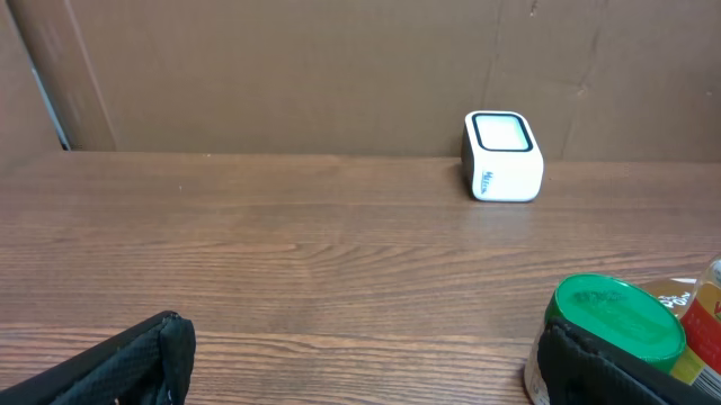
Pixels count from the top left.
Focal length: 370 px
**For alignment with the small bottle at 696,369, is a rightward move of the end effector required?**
Yes.

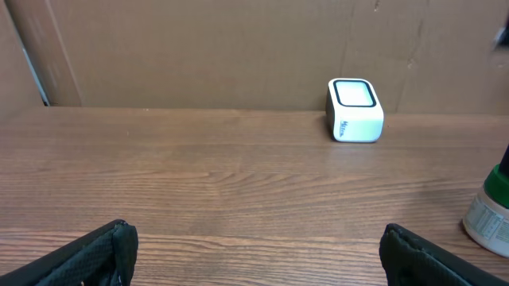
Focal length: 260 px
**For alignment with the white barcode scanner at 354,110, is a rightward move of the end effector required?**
Yes.

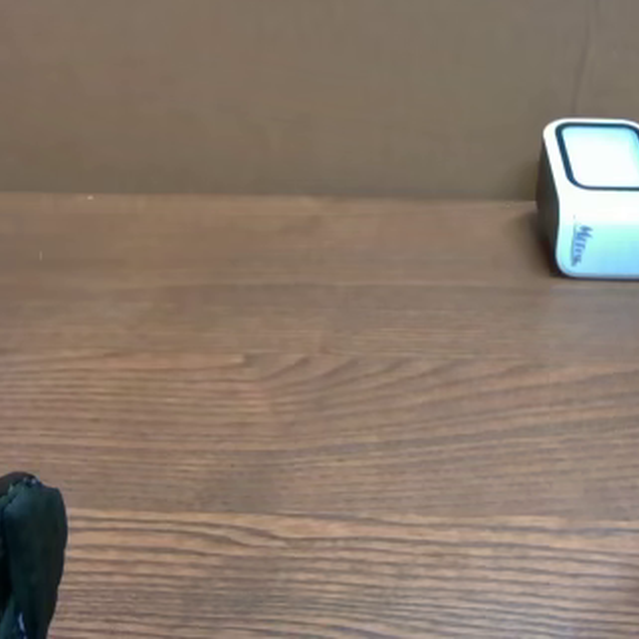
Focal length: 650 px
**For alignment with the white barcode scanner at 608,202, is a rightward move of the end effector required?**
Yes.

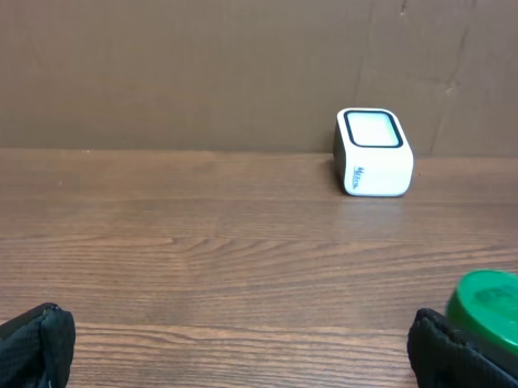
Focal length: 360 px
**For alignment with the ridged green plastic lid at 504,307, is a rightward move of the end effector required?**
Yes.

